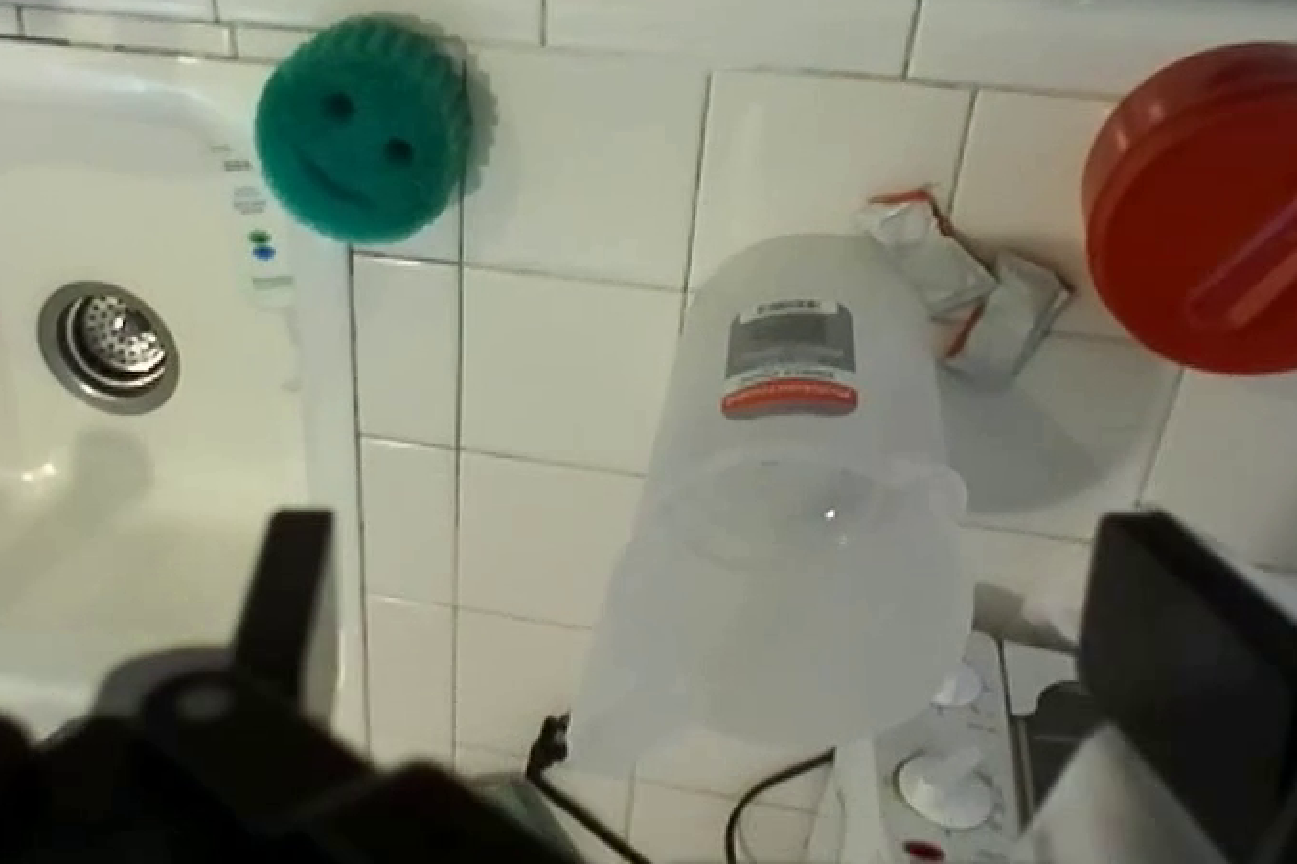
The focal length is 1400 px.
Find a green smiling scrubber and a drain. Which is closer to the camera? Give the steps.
Green smiling scrubber: at (361, 113), depth ≈ 62.8 cm
Drain: at (106, 334), depth ≈ 105.0 cm
Depths: 62.8 < 105.0
Closer to the camera: green smiling scrubber
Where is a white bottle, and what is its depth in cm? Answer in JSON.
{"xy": [786, 602], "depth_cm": 58.7}
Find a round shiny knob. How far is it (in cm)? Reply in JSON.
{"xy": [939, 780], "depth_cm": 60.5}
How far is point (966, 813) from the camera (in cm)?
59.9
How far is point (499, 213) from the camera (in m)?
0.68
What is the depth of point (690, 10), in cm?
60.5
